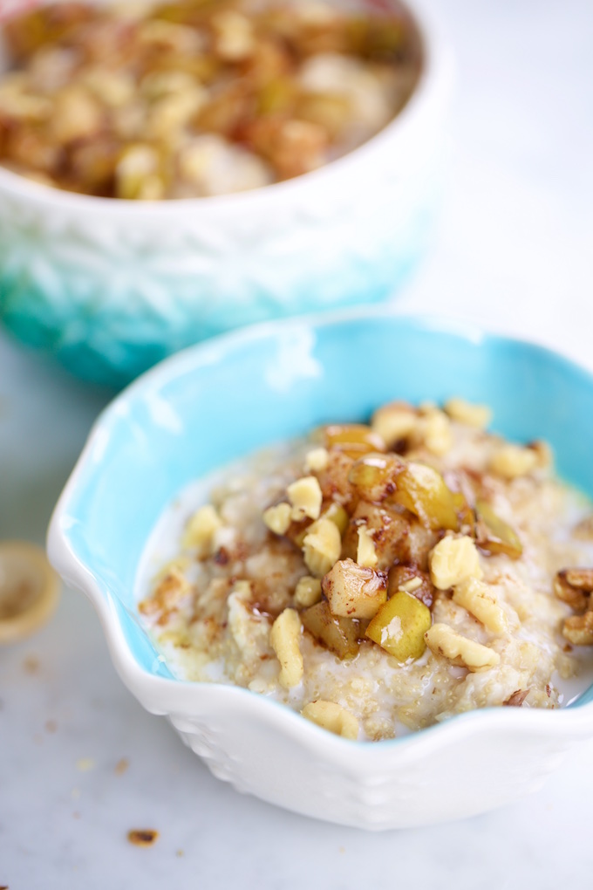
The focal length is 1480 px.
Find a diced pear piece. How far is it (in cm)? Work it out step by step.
Pixel: (401, 626)
Edges: (394, 657), (408, 592)
Span in pixels = √((408 - 394)² + (657 - 592)²) = 66 px
Physical span ≈ 1.5 cm
Depth = focal length × physical span / span in pixels = 1480 × 1.5 / 66 = 33.6 cm
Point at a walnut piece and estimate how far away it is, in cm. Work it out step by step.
Pixel: (288, 647)
Edges: (284, 609), (290, 688)
Span in pixels = √((290 - 284)² + (688 - 609)²) = 79 px
Physical span ≈ 1.8 cm
Depth = focal length × physical span / span in pixels = 1480 × 1.8 / 79 = 33.7 cm
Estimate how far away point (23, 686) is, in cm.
39.0
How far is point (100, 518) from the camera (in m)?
0.367
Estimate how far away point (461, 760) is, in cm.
30.8
